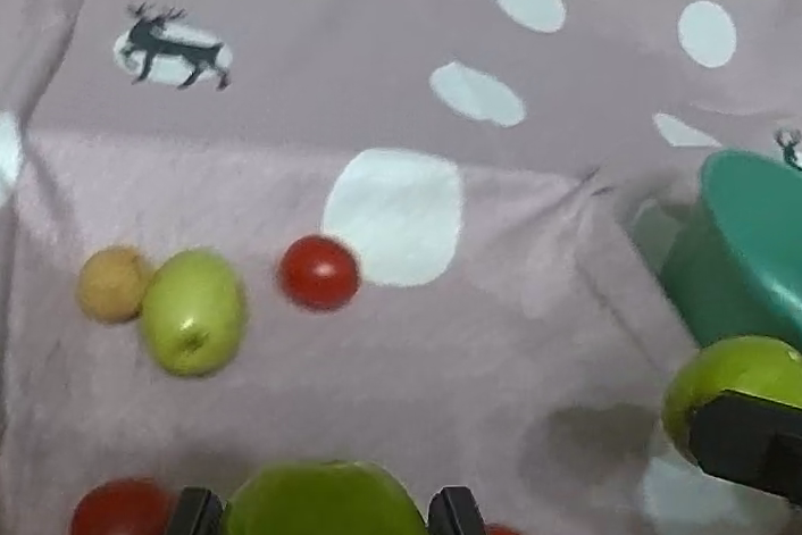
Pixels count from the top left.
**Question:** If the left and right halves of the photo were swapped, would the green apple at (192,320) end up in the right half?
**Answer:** yes

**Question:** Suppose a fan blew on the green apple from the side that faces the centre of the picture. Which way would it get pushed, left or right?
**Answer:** left

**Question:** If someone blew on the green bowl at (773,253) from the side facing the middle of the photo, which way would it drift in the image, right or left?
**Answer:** right

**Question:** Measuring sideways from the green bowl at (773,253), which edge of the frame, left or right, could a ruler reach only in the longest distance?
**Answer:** left

